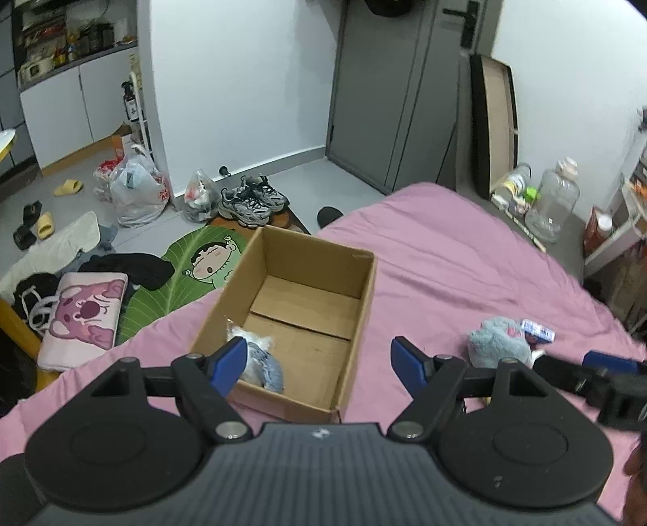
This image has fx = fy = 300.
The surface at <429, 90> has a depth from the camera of 102.8 cm.
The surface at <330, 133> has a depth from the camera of 158.8 cm.
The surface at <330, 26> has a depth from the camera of 110.9 cm.
